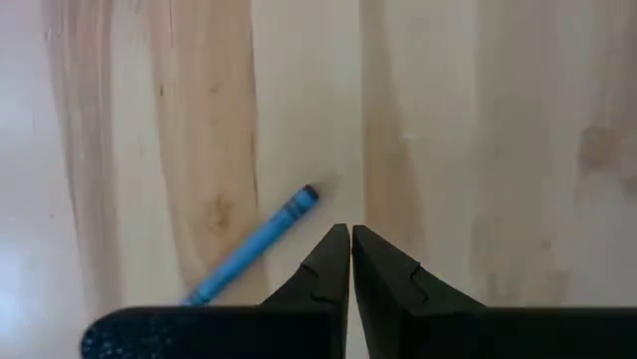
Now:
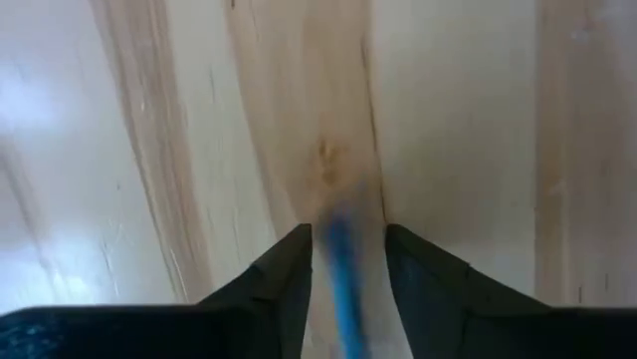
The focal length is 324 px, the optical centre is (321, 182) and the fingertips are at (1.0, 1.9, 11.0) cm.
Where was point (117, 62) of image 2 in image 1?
[66, 121]
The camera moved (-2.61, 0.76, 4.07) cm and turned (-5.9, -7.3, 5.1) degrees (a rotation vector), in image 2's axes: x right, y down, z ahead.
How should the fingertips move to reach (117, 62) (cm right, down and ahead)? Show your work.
Same point in image 1: (66, 121)
Lens distortion: small
With the camera's turn undone = (66, 121) rotated by (5.9, 7.3, -5.1) degrees = (117, 112)
Shift in y = 112 − 62 = 50 px
Pixels from centre = 112 − 182 = -70 px
Depth = (focal length × move down − pixels from centre × move ahead) / shift = (324 × 0.76 − (-70) × 4.07) / 50 = (246.24 − (-284.9)) / 50 = 531.14 / 50 = 10.6 cm
Right of the camera = (x − centre x) × depth / focal length = (117 − 321) × 10.6 / 324 = -6.7 cm
Down from the camera = (y − centre y) × depth / focal length = (62 − 182) × 10.6 / 324 = -3.9 cm
From the fingertips = (right, down, depth) − fingertips = (-6.7, -3.9, 10.6) − (1.0, 1.9, 11.0) = (-7.7, -5.8, -0.4) cm
Would closing now pinch that exact spot? no
